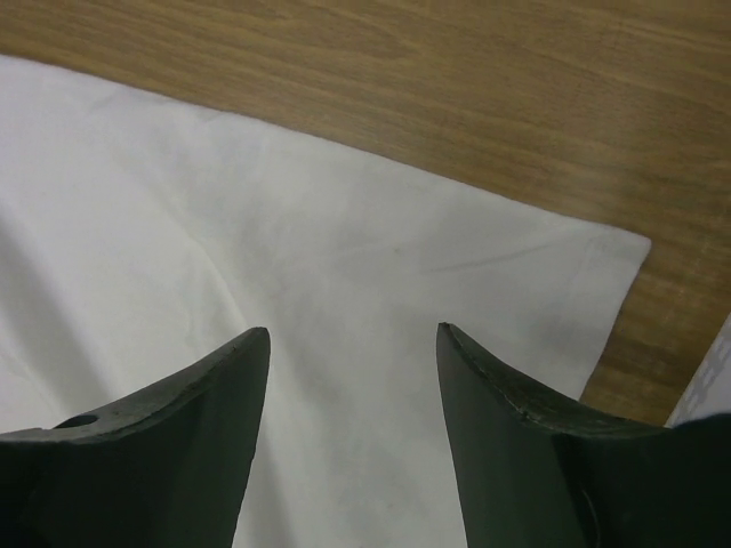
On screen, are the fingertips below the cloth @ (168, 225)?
yes
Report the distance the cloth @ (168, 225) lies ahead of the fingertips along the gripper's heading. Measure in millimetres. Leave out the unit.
100
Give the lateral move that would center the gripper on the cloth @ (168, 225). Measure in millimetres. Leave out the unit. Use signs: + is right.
-104
